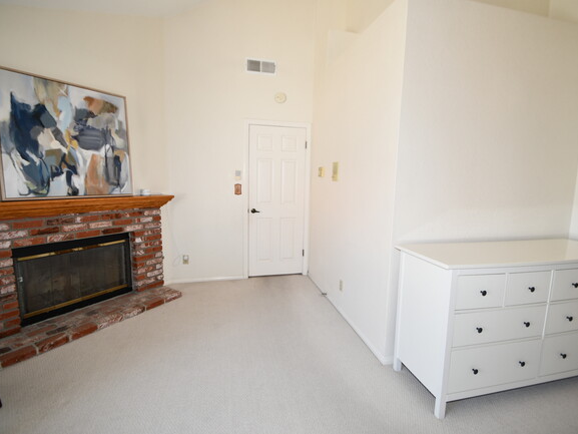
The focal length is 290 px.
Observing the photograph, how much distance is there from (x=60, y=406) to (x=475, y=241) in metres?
3.08

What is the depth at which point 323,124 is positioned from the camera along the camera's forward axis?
3.59 metres

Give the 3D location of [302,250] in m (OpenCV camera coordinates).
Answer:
(0.19, 0.49, 4.25)

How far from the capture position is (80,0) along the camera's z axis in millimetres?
2609

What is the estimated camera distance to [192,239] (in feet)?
12.6

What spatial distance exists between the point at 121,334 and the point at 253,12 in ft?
12.9

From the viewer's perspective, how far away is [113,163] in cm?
309

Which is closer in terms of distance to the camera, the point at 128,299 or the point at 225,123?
the point at 128,299

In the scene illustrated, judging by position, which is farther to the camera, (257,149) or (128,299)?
(257,149)

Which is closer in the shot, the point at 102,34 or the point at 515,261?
the point at 515,261

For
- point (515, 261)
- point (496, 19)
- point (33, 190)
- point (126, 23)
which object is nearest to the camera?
point (515, 261)

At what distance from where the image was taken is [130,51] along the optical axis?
317 centimetres

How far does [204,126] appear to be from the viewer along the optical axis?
12.2ft

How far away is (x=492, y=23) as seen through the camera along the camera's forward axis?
2.06m

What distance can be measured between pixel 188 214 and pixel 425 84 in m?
3.02

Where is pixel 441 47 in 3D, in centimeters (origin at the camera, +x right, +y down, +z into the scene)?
(107, -119, 201)

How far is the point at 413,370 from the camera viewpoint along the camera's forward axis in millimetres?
1952

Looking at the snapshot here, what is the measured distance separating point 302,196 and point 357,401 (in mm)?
2737

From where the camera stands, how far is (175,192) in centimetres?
373

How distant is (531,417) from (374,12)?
3.78 meters

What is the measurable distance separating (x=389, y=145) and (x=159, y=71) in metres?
2.91

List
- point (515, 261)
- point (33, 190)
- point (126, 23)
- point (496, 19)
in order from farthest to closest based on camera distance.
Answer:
point (126, 23) → point (33, 190) → point (496, 19) → point (515, 261)

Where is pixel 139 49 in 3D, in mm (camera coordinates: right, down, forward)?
(-1666, -1869, 3247)
